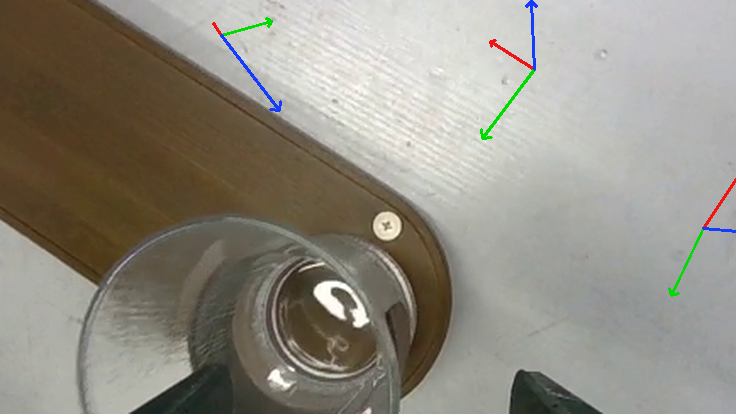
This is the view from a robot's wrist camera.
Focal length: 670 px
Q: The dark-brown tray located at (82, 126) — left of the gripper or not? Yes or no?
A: Yes
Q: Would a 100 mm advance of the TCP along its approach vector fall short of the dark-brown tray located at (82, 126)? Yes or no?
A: Yes
